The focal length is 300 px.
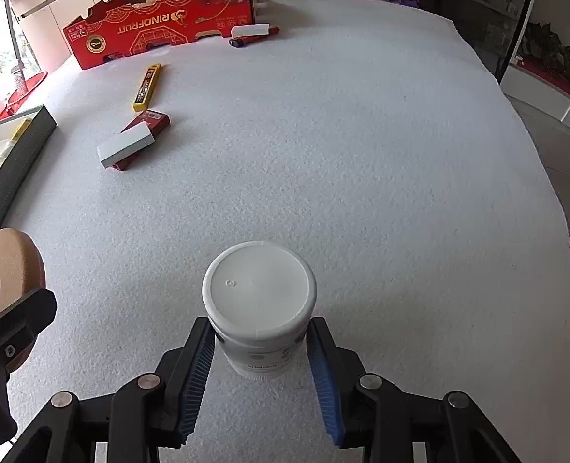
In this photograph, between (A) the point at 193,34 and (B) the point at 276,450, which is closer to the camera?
(B) the point at 276,450

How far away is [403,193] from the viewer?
0.689 ft

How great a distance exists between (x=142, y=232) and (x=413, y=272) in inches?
7.31

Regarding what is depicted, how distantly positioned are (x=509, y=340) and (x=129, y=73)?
1.610 ft

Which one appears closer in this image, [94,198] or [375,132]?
[94,198]

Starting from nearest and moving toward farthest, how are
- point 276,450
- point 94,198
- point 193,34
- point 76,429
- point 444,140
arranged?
point 76,429, point 276,450, point 94,198, point 444,140, point 193,34

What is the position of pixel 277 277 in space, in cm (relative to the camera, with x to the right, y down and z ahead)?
(-0.3, 1.6, 10.0)

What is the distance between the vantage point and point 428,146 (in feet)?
0.778

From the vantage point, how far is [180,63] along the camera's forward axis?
31.9 centimetres

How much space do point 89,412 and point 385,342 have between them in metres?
0.151

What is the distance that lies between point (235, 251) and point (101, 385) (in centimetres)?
13.2

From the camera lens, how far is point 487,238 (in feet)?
0.629

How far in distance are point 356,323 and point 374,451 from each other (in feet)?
0.376

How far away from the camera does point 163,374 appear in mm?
78

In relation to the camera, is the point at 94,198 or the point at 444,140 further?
the point at 444,140

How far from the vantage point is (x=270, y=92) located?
27.4 centimetres

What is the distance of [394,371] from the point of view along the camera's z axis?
0.487 ft

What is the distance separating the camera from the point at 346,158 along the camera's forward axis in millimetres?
227

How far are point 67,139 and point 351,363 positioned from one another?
0.346m

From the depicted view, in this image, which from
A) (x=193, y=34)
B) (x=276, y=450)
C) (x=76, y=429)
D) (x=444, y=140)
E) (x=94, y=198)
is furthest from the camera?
(x=193, y=34)

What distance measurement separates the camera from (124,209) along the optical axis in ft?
0.673

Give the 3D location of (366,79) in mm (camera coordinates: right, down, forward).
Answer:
(92, -166, 289)

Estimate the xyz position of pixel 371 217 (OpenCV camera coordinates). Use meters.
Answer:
(0.060, -0.010, 0.199)
